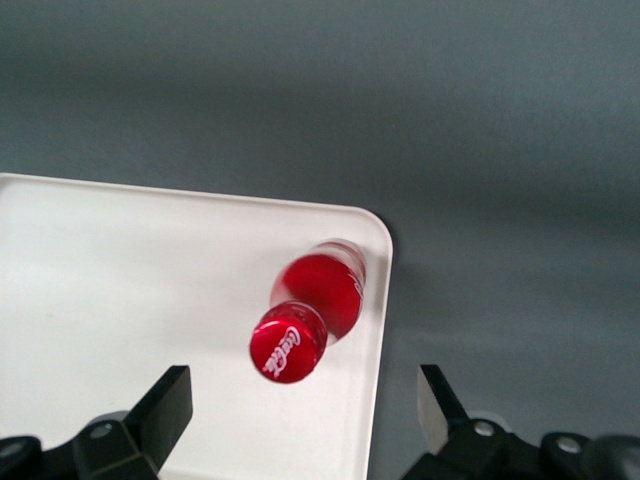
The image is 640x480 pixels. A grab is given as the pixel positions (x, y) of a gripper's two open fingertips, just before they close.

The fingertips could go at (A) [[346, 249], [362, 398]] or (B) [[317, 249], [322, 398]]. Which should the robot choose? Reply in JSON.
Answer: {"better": "B", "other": "slips"}

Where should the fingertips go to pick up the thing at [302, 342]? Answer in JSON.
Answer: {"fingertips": [[248, 299], [345, 351]]}

